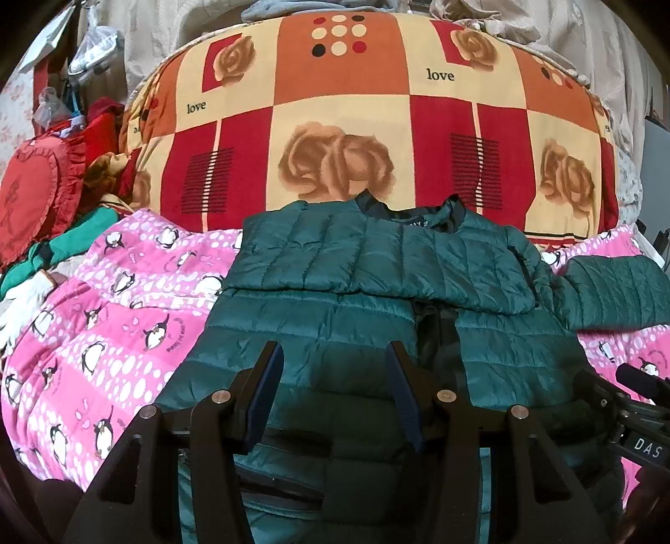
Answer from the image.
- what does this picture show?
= a dark green quilted jacket is laid out on a pink penguin-print sheet, with black robot grippers reaching in from the bottom.
- which one closer to camera, the dark green quilted jacket at 335,318 or the spot at 176,303?
= dark green quilted jacket at 335,318
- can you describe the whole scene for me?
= a puffy green jacket lies spread out on a pink sheet patterned with penguins, in front of a big pillow with roses and red, orange and cream patches. a round red frilly cushion and some bunched-up fabrics sit on the left, and pale cloth is piled up behind. black gripper jaws come in from the bottom edge, and another black arm part shows on the right.
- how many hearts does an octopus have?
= an octopus has three hearts.
- Pick the farther one: the spot at 323,450 or the spot at 177,280.
= spot at 177,280
- Estimate the distance from the camera to the spot at 373,85. In mm, please. No need to be exact. Just the number.
= 360
- How far back from the lens is the spot at 470,279? In mm, please. No need to be exact. Just the number.
= 287
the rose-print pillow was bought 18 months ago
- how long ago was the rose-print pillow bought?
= 18 months ago
